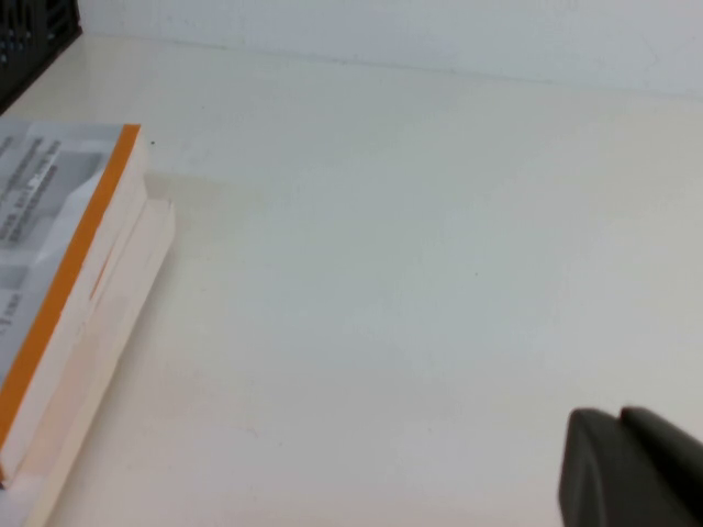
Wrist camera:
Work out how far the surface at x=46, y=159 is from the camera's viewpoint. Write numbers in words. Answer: Three hundred sixteen millimetres
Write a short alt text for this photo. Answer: A mostly bare pale tabletop with a book-like stack along its left side.
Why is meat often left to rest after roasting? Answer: To help it keep its juices
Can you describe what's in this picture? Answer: A mostly empty whitish surface has a stack of what look like thick books or pads at the left, part of a black object in the top left corner, and dark gripper tips at the bottom right.
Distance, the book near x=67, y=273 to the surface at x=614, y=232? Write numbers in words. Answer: Three hundred fifteen millimetres
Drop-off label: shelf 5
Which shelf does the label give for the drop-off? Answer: The label says shelf 5.
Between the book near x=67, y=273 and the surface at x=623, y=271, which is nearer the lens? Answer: The book near x=67, y=273
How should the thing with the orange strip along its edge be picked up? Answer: Grip it firmly by its thick side and keep it level so that it doesn't bend or slide.
